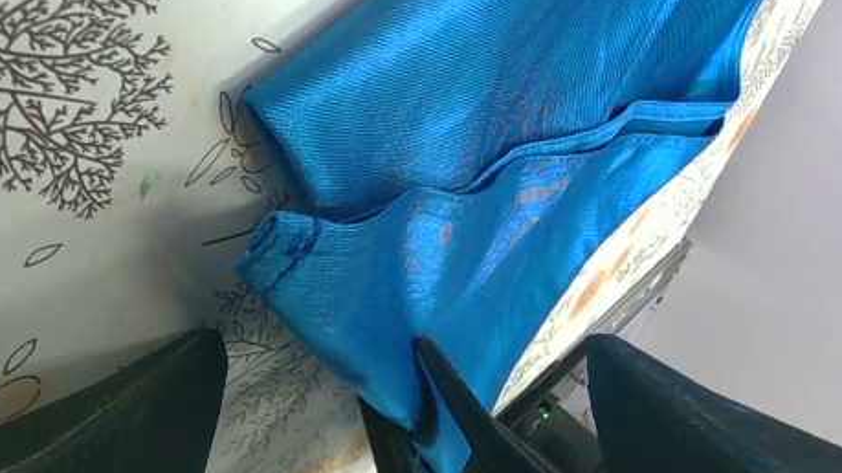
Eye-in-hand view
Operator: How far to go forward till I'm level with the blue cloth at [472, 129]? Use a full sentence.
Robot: Along the tool axis, the blue cloth at [472, 129] sits beyond the tool tip by 5.1 centimeters.
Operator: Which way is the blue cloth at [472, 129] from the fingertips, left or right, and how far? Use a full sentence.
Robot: The sideways correction needed to align the end effector with the blue cloth at [472, 129] is 1.6 centimeters right.
